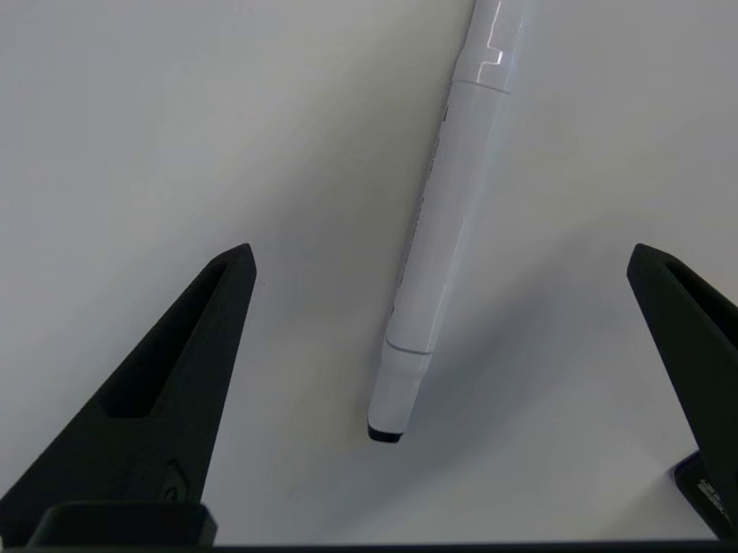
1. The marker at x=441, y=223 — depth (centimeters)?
Approximately 14.5 cm.
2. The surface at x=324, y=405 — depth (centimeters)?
Approximately 17.9 cm.
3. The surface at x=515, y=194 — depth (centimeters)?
Approximately 15.6 cm.
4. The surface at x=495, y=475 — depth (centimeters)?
Approximately 19.0 cm.
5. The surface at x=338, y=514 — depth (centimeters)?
Approximately 19.5 cm.
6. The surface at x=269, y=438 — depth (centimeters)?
Approximately 18.4 cm.
